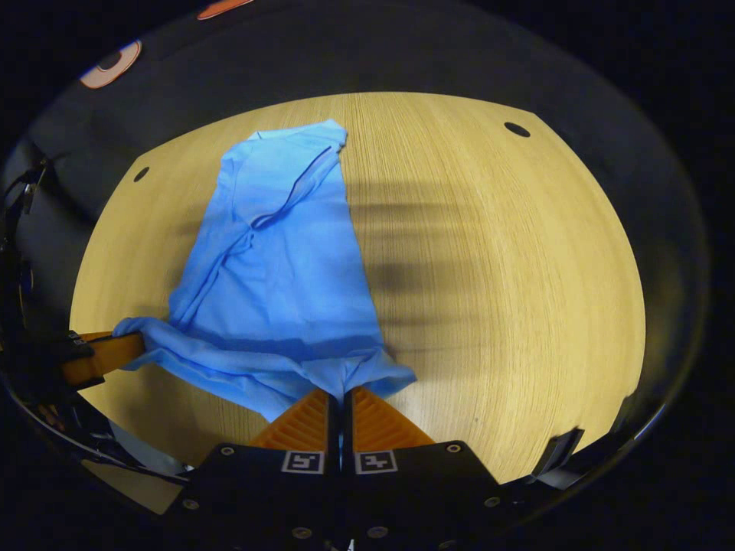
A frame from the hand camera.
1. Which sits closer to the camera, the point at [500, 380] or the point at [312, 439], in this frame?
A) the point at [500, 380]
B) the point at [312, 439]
B
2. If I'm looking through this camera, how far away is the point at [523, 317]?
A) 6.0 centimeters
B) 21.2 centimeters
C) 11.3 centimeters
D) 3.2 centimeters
B
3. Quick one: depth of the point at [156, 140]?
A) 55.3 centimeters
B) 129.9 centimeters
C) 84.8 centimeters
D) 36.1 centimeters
D
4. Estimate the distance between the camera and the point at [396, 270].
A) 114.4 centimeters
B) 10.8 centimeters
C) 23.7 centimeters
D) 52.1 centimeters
C
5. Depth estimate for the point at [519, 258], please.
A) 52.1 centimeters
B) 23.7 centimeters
B
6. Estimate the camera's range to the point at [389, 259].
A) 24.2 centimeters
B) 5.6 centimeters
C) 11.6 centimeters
A
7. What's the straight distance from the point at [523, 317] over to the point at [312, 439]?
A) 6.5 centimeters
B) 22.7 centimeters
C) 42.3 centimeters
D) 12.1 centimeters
B
